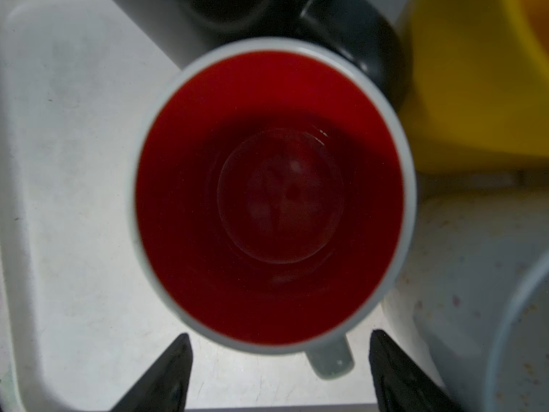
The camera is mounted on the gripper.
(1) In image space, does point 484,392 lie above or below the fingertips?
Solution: Point 484,392 appears below the fingertips in the image.
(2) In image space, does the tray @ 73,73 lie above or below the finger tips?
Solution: The tray @ 73,73 appears above the finger tips in the frame.
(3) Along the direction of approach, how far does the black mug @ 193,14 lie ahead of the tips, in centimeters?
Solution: That'd be 1.3 centimeters.
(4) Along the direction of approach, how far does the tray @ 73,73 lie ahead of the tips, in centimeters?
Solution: That'd be 11.4 centimeters.
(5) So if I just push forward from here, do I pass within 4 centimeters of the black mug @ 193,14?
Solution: Nope.
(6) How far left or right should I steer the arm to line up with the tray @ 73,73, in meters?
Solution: 0.128 meters to the left to line up with the tray @ 73,73.
